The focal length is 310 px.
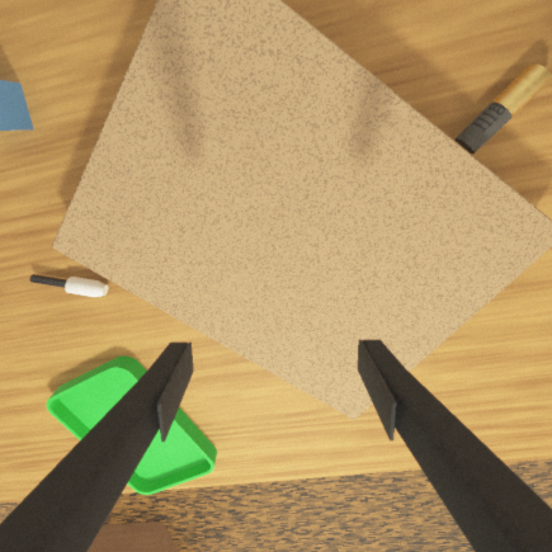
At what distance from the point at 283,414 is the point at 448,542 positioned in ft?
5.80

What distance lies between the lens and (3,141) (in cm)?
19.7

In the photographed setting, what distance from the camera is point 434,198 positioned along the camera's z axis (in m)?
0.18

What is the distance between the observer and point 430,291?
20.4 centimetres

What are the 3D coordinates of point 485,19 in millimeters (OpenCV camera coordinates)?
(114, -140, 164)

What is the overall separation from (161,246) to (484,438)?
0.33 metres

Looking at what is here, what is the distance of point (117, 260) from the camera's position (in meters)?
0.20

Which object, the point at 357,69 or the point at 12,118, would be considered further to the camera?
the point at 12,118

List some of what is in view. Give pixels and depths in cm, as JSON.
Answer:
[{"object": "tray", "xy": [160, 457], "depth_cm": 32.9}, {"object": "battery", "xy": [504, 107], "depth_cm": 17.1}, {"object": "plug", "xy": [74, 284], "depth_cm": 23.2}, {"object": "box", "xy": [287, 192], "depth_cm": 17.7}]

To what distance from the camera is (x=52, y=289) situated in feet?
0.81

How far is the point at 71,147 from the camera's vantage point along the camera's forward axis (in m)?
0.20

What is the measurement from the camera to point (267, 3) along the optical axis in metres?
0.14

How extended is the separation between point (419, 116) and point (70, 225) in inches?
8.28

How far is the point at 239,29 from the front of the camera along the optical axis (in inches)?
5.59

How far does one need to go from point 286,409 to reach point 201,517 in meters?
1.58

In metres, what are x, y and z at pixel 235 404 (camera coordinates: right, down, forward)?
(-0.037, 0.115, 0.297)
